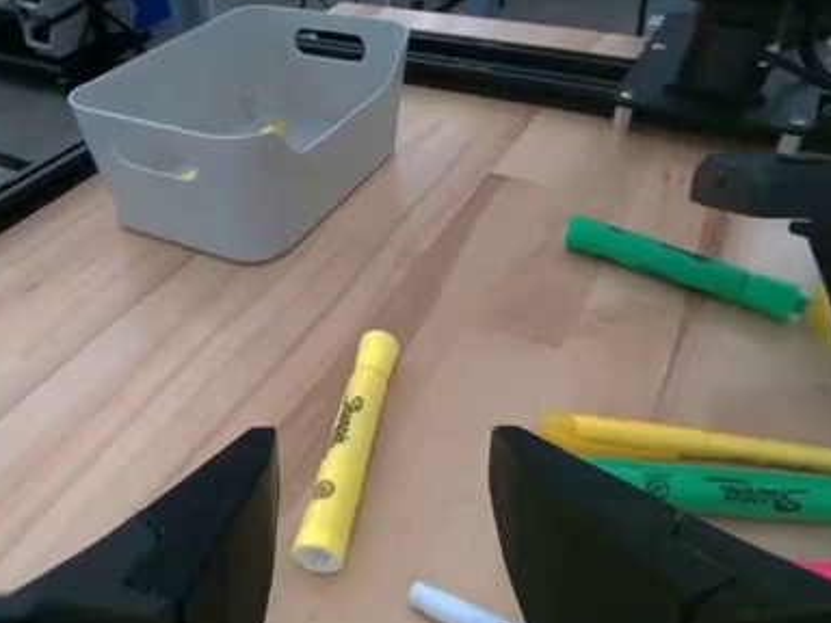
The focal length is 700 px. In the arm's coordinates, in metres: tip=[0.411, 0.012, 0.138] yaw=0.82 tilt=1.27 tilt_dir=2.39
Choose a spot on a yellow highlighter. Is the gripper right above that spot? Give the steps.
Yellow highlighter: at (347, 444)
Where the gripper would land: below the image
Gap right in the image ≈ -0.003 m
Gap up in the image ≈ 0.120 m
Image right, in the arm's axes = (cos(yaw), sin(yaw)) = (cos(0.82), sin(0.82)) = (0.682, 0.731)
Image up, in the arm's axes = (-sin(yaw), cos(yaw)) = (-0.731, 0.682)
Move = gap right × image right + gap up × image up = -0.003 × (0.682, 0.731) + 0.120 × (-0.731, 0.682) = (-0.090, 0.080) m
Target = tip + move = (0.411, 0.012) + (-0.090, 0.080) = (0.321, 0.092) m
Distance to move = √((-0.090)² + 0.080²) = 0.120 m
Lined up (within 0.02 m)? 0.120 ≥ 0.02, so no
